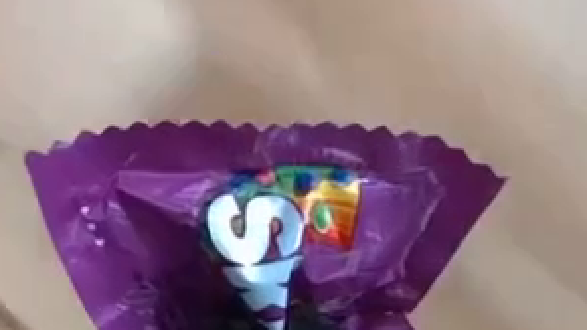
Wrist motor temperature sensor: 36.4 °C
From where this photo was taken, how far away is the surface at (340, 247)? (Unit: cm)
Approximately 10.5 centimetres
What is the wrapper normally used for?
It is normally used to package a snack or sweet.
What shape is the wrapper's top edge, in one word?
Zigzag
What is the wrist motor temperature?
The wrist motor temperature is 36.4 °C.
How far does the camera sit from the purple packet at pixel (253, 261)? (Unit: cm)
Approximately 9.8 centimetres
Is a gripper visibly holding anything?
No gripper is visible
